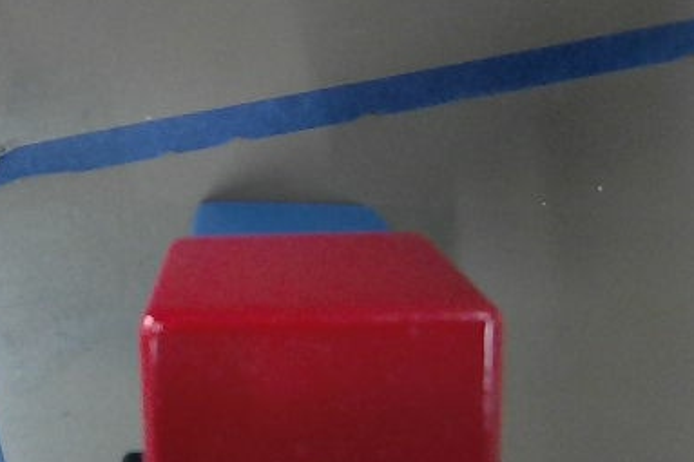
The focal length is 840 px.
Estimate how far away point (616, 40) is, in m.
0.22
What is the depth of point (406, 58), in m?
0.22
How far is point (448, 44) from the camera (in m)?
0.22
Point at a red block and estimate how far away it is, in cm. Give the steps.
Position in the image: (323, 365)
Edge pixels: (145, 430), (497, 430)
Size in pixels = 497 - 145 = 352 px
True size ≈ 4.8 cm
Depth = focal length · true size / size in pixels = 840 · 4.8 / 352 = 11.5 cm
